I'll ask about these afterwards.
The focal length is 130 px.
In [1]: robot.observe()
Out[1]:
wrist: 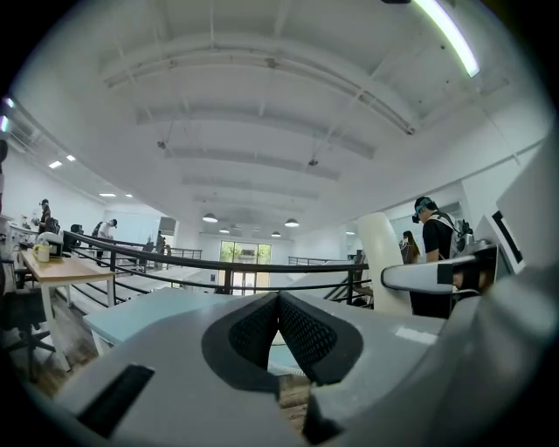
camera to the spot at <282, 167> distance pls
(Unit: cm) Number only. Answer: 381
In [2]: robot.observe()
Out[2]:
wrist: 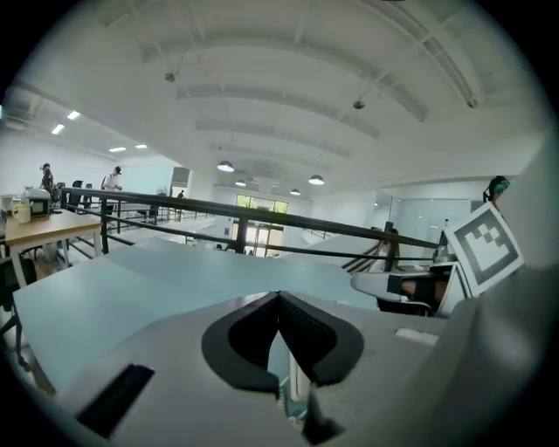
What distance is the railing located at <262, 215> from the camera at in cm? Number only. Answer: 83
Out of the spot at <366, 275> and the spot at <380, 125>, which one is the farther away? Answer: spot at <380, 125>
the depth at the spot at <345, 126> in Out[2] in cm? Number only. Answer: 293
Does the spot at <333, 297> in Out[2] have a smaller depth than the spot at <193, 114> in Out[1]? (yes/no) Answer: Yes
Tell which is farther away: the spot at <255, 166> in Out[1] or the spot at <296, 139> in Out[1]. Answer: spot at <255, 166> in Out[1]
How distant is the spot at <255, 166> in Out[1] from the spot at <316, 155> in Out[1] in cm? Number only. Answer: 187
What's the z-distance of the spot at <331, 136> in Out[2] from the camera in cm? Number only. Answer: 350
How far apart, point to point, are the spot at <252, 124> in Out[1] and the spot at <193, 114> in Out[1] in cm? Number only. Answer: 129
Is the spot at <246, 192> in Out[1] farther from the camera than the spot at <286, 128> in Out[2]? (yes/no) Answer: Yes
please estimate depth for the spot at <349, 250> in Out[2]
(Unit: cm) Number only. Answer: 263
